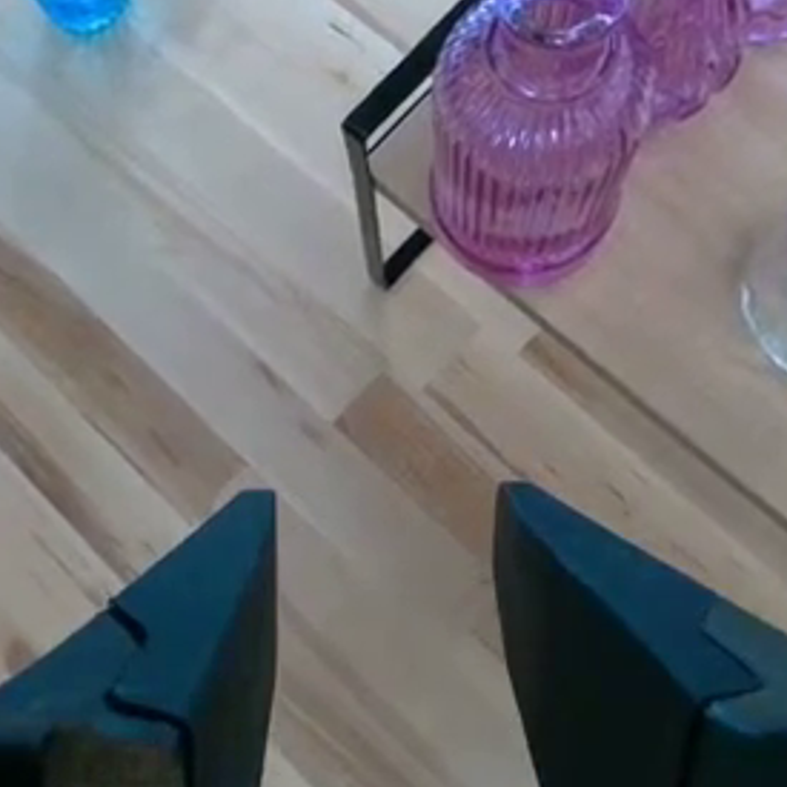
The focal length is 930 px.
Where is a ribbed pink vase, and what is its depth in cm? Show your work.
Location: (545, 61)
Edges: (433, 111), (645, 111)
Size in the image = 645 - 433 = 212 px
Actual size: about 5.5 cm
Distance from the camera = focal length * actual size / size in the image = 930 * 5.5 / 212 = 24.1 cm
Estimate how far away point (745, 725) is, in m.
0.06
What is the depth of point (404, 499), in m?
0.46
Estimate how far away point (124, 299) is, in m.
0.51
